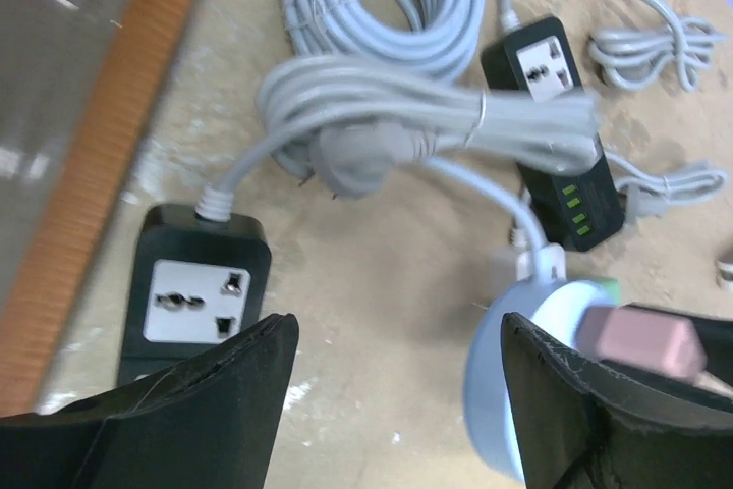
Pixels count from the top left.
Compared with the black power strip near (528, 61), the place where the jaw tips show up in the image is lower.
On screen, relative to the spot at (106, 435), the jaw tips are higher.
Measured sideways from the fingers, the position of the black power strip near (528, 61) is 3 in right.
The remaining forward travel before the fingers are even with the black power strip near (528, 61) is 8 in.
